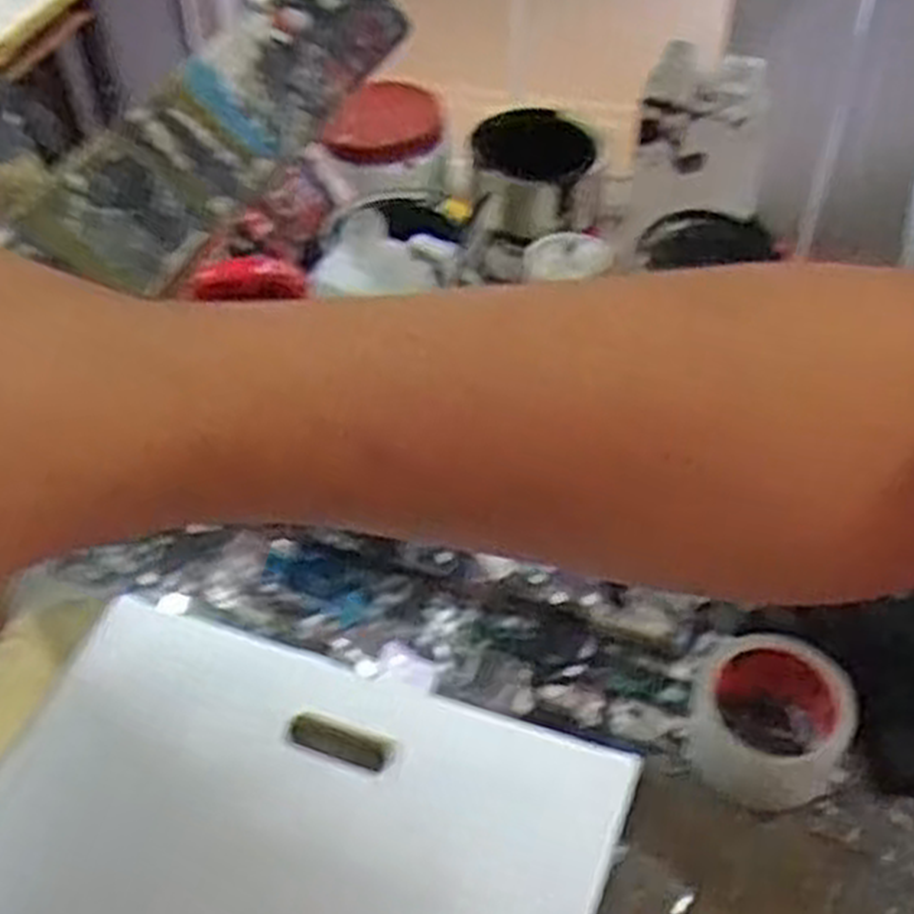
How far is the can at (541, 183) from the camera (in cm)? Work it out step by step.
Edges: (530, 106), (530, 242)
Physical size ≈ 10.8 cm
Apparent size = 242 − 106 = 136 px
Focal length ≈ 1110 px
Depth = focal length × physical size / apparent size = 1110 × 10.8 / 136 = 88.1 cm
